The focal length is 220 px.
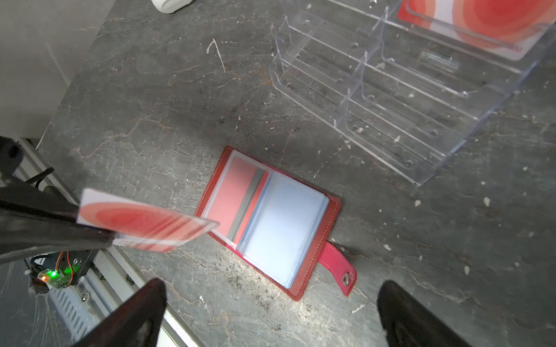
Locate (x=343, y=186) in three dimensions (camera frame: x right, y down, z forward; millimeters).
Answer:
(69, 12, 233)

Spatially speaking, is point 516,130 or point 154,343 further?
point 516,130

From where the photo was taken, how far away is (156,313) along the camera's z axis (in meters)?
0.088

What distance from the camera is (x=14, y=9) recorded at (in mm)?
422

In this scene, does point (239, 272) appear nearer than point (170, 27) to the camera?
Yes

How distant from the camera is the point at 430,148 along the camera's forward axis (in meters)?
0.211

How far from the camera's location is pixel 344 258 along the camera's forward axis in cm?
20.0

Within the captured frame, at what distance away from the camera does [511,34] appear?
5.41 inches

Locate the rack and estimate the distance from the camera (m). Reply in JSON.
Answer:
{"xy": [379, 106], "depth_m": 0.234}

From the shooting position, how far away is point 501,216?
185mm

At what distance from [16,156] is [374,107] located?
0.297 m

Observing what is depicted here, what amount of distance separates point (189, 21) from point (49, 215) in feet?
1.256

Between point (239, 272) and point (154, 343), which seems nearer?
point (154, 343)

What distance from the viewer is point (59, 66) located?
1.674 ft

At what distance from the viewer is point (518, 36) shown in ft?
0.446

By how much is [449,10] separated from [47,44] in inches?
29.47

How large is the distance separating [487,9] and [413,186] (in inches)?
5.13

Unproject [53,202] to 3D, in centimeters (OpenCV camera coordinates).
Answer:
(-10.8, 1.3, 10.2)
